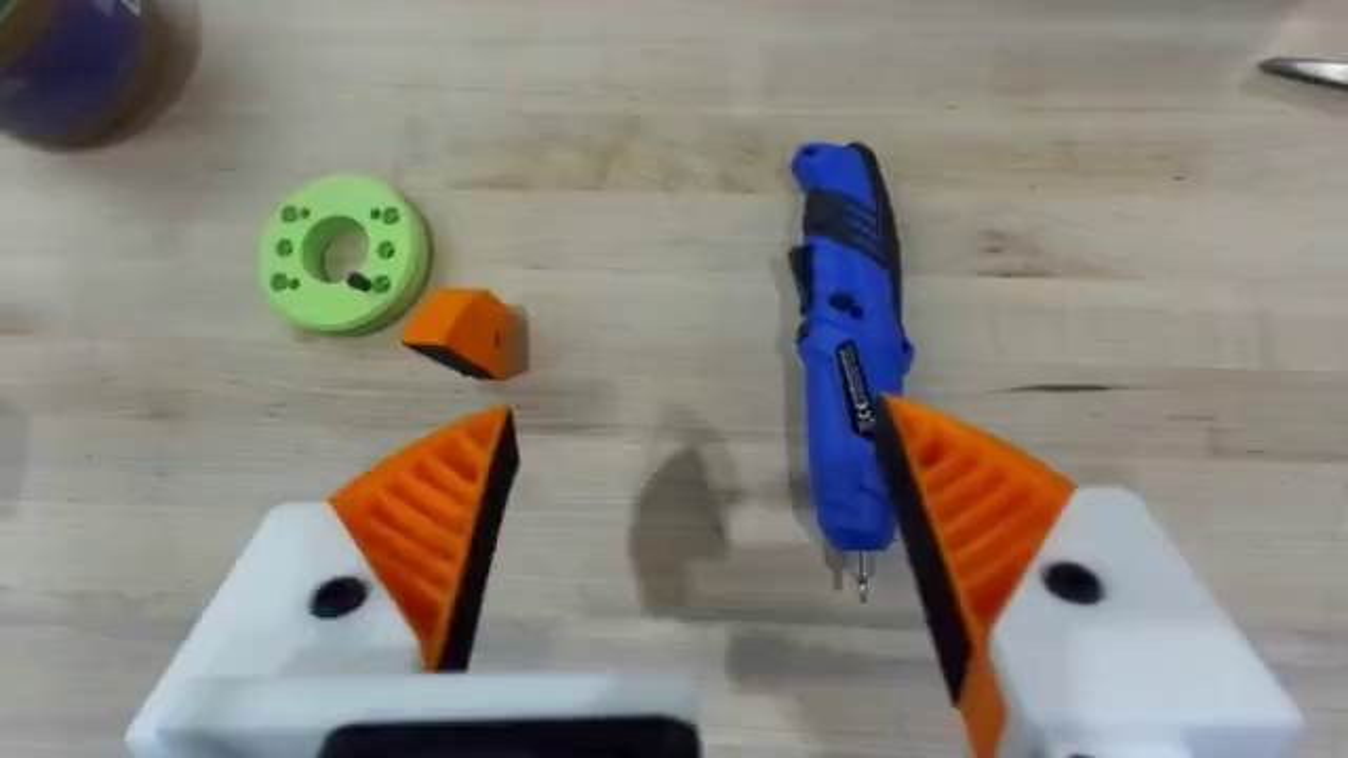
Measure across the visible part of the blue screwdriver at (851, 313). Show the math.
Physical size ≈ 20.0 cm
Opposite edges: (836, 145), (874, 552)
Size in pixels = sqrt((874 - 836)^2 + (552 - 145)^2) = 409 px
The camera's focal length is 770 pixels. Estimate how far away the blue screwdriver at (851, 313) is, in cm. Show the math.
Distance = focal length * physical size / size in pixels = 770 * 20.0 / 409 = 37.7 cm
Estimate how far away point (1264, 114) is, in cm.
41.1
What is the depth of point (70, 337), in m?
0.44
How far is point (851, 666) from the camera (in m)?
0.38
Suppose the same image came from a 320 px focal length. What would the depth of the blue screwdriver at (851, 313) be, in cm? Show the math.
Distance = focal length * physical size / size in pixels = 320 * 20.0 / 409 = 15.6 cm
